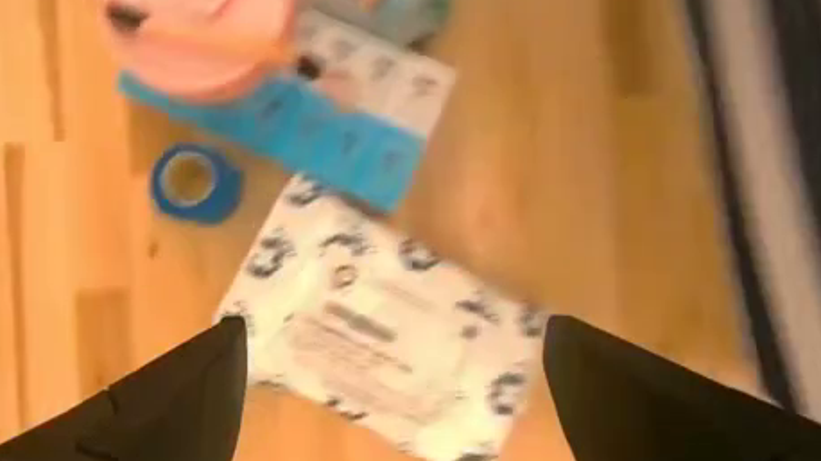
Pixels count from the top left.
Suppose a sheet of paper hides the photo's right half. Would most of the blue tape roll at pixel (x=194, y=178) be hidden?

no

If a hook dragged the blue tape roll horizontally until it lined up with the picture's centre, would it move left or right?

right

